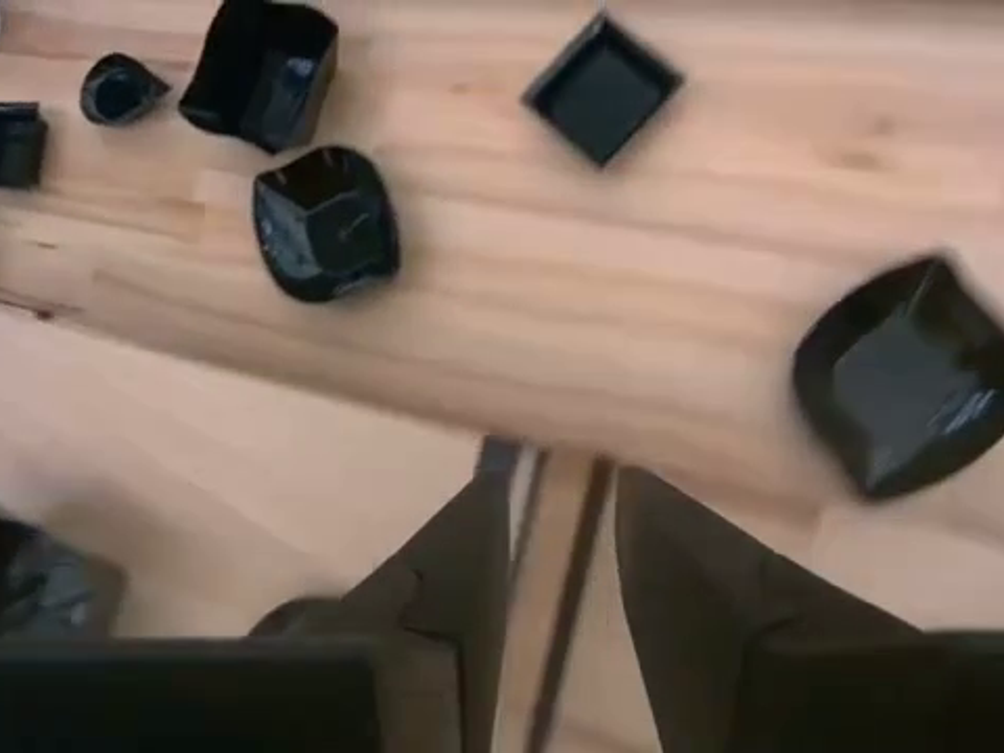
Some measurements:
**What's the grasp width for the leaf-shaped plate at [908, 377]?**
0.088 m.

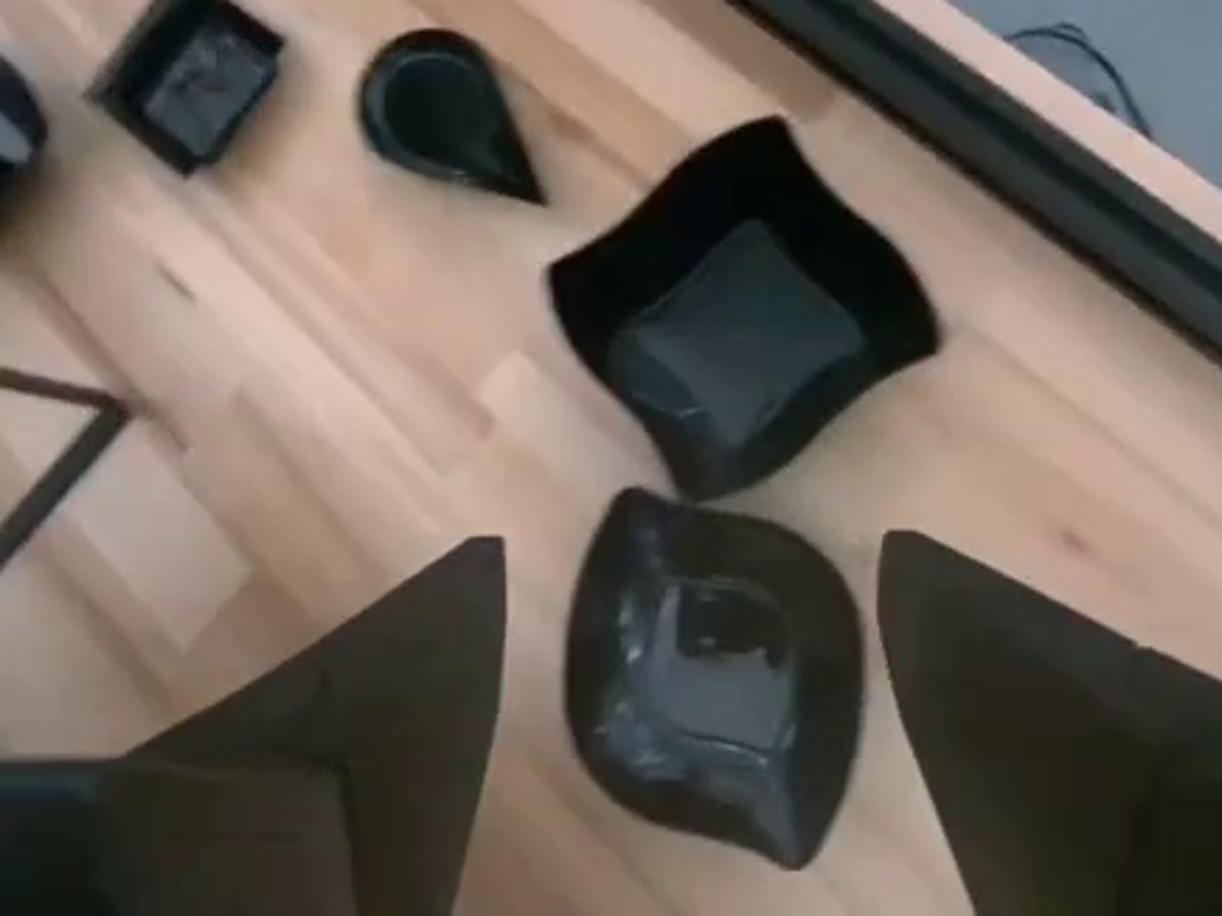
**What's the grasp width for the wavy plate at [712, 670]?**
0.084 m.

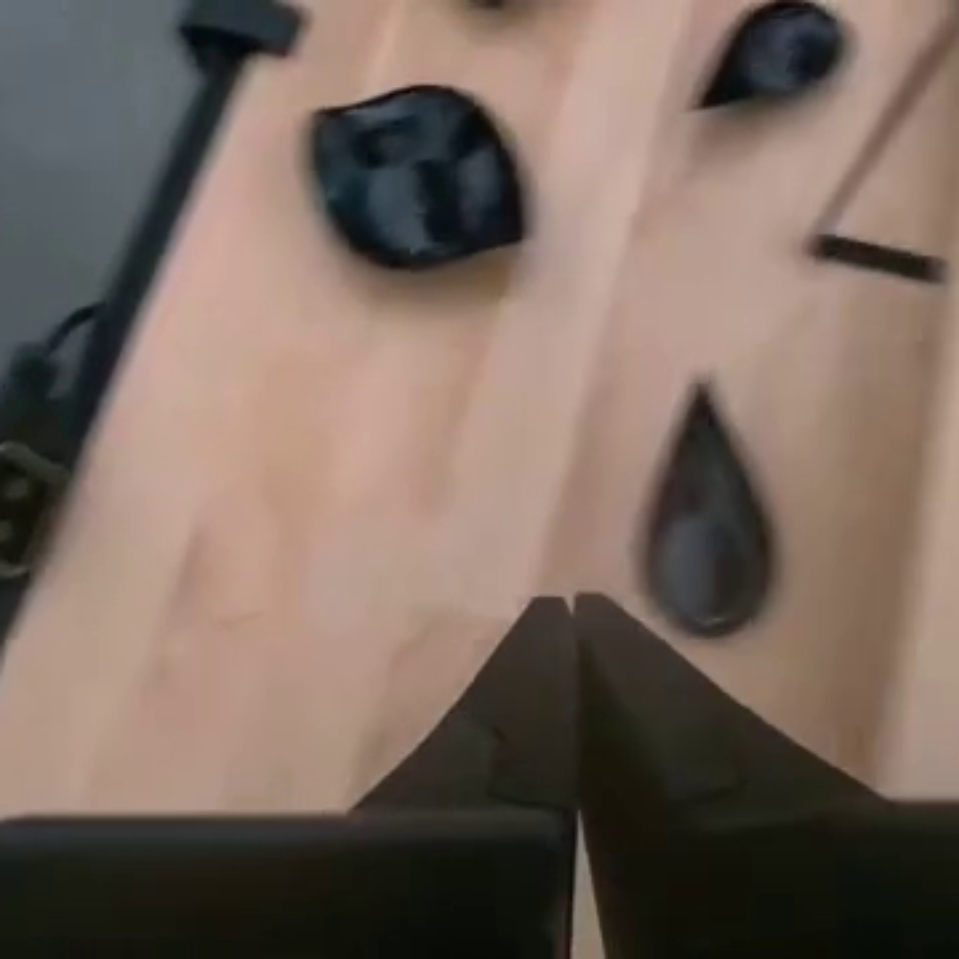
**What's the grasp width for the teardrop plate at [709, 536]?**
0.042 m.

